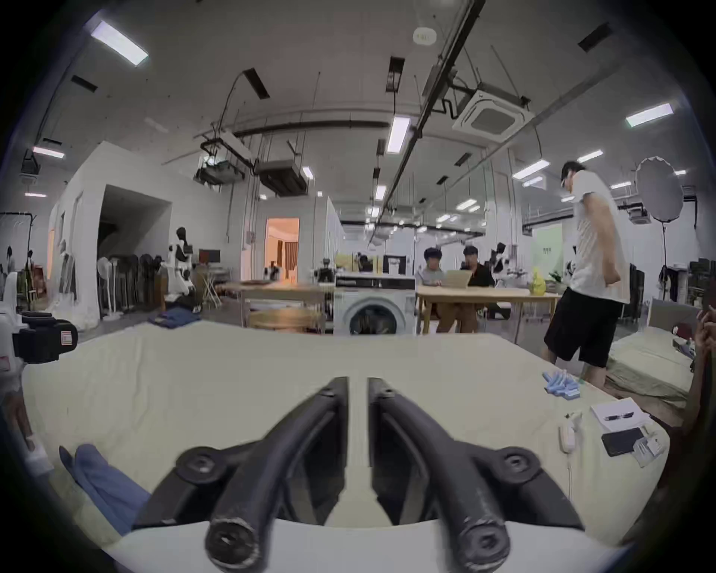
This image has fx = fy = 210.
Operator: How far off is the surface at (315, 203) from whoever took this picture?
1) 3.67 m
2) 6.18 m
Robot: 2
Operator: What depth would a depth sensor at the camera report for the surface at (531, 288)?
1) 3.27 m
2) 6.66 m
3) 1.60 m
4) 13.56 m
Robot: 3
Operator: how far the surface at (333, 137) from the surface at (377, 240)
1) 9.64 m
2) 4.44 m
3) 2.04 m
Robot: 2
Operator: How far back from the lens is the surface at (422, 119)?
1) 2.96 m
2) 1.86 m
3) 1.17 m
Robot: 1
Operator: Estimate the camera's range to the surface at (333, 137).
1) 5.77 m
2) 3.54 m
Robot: 1
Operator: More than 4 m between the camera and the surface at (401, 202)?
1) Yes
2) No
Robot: 1
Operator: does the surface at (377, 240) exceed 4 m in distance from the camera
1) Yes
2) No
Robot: 1
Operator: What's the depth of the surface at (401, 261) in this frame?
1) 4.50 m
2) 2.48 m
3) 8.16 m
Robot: 3
